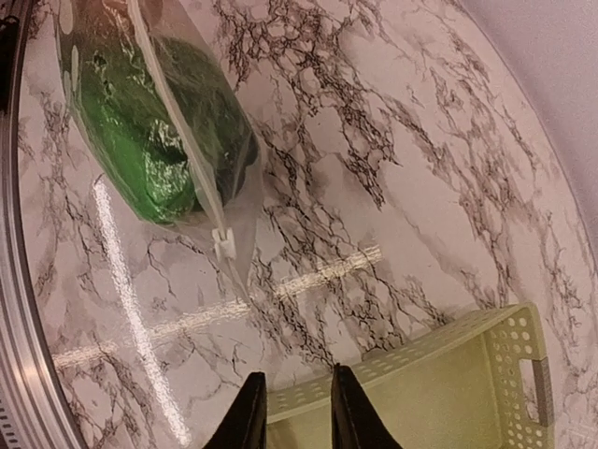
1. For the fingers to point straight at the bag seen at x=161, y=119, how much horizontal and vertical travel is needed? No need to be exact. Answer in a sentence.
The end effector points straight at the bag after shifting 6 cm to the left and 7 cm up.
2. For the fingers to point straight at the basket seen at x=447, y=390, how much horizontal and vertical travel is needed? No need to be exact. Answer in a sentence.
The end effector points straight at the basket after shifting 16 cm to the right and 19 cm down.
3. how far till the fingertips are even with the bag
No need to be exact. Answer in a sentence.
Only counting the approach direction, the bag is forward of the fingertip plane by 7 cm.
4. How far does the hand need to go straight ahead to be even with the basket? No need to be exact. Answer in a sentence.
Moving straight along its axis, the tool tip reaches the level of the basket after 11 cm.
